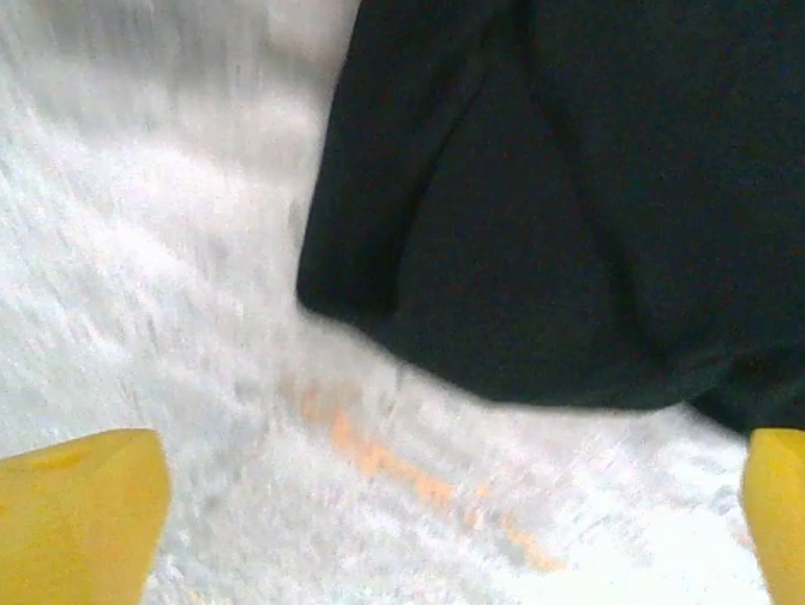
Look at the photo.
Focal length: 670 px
Q: Does the black cloth located at (653, 158) lie left or right of the jaws?
A: right
Q: How far ahead of the fingertips is the black cloth located at (653, 158), measured along the gripper's pointing direction?
A: ~17.7 centimetres
